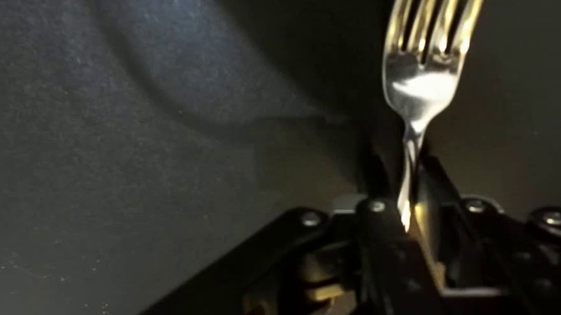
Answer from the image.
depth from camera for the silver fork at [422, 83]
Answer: The camera is 14.5 centimetres from the silver fork at [422, 83].
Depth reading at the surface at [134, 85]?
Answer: About 16.5 centimetres.
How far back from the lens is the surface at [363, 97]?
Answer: Looks like 16.0 centimetres.
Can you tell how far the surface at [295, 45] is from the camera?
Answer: I'd say 15.4 centimetres.
